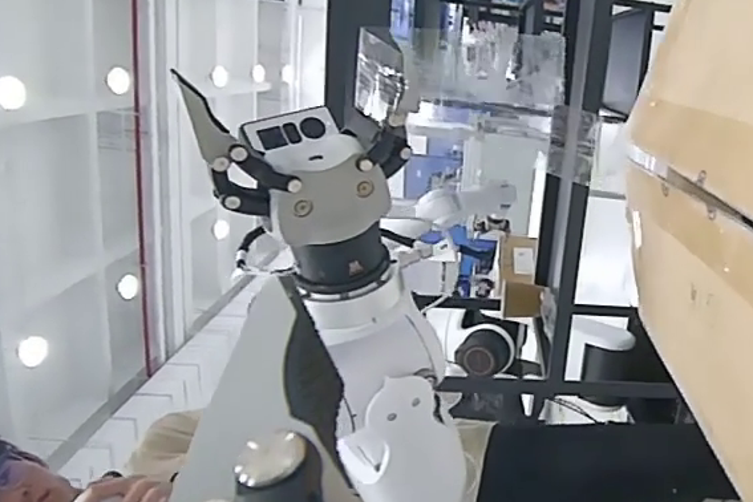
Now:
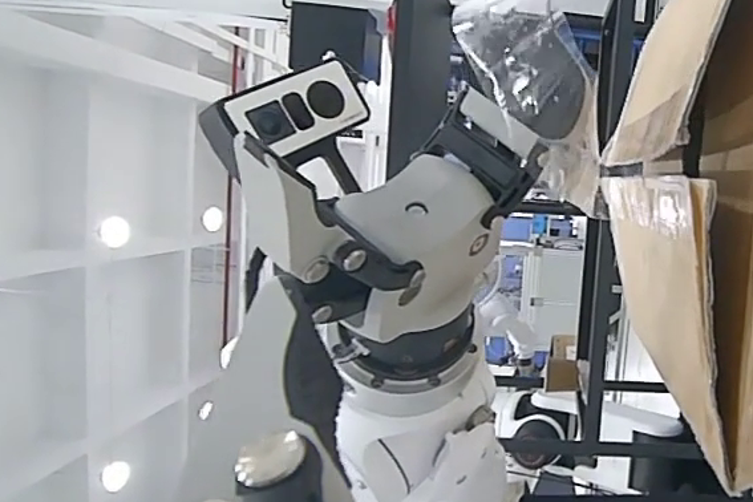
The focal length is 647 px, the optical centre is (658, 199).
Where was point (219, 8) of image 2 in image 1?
out of view
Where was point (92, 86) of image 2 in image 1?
out of view
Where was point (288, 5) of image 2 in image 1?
out of view
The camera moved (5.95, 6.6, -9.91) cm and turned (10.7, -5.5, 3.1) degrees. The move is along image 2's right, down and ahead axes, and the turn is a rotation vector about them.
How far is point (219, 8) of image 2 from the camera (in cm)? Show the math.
Same point in image 1: out of view, so can't triangulate
Depth by eye: about 367.8 cm
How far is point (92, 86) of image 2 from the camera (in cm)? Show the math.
Same point in image 1: out of view, so can't triangulate
Depth by eye: about 419.0 cm
